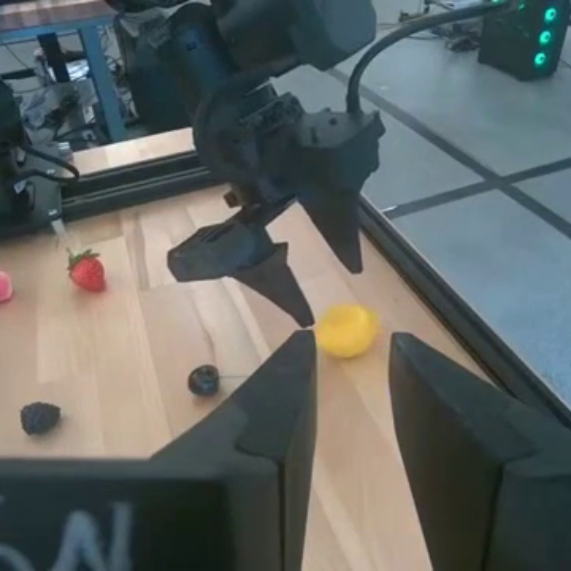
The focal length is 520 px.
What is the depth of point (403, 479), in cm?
34.4
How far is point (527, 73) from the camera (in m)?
3.374
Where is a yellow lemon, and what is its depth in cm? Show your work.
Position in the image: (346, 324)
Edge pixels: (347, 305), (347, 357)
Apparent size = 357 - 305 = 52 px
True size ≈ 4.2 cm
Distance from the camera = focal length × true size / apparent size = 520 × 4.2 / 52 = 42.0 cm
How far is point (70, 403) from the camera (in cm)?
40.5
